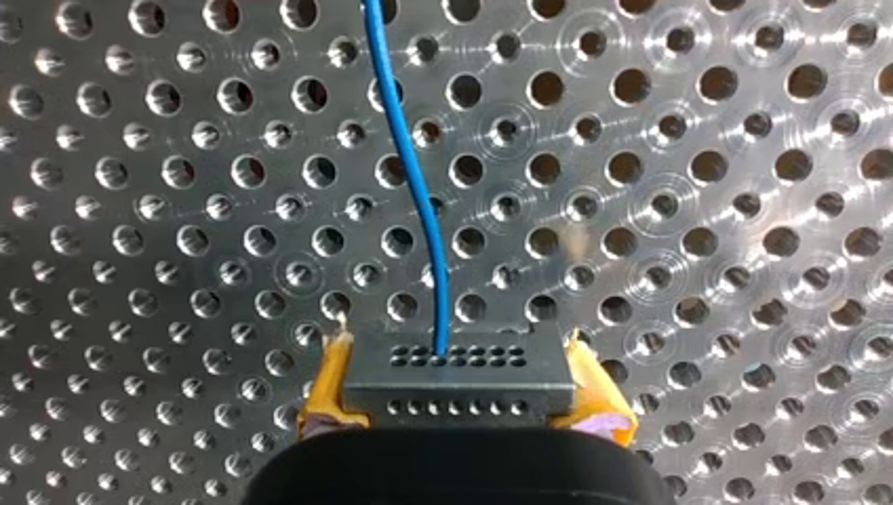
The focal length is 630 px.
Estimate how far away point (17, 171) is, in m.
0.182
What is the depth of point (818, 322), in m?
0.172
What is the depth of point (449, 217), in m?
0.173
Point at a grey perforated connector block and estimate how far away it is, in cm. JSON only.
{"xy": [498, 384], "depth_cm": 11.9}
